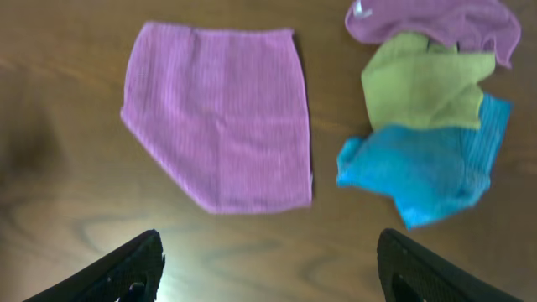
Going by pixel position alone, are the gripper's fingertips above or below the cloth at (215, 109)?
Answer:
The gripper's fingertips appear below the cloth at (215, 109) in the image.
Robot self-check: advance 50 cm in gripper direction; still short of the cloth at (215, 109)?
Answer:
No.
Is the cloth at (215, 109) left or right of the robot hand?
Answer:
The cloth at (215, 109)? left.
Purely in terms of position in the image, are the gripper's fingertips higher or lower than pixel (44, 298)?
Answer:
The gripper's fingertips are higher in the image.
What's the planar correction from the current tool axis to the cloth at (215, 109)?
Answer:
You'd move 8.3 cm left and 5.0 cm down.
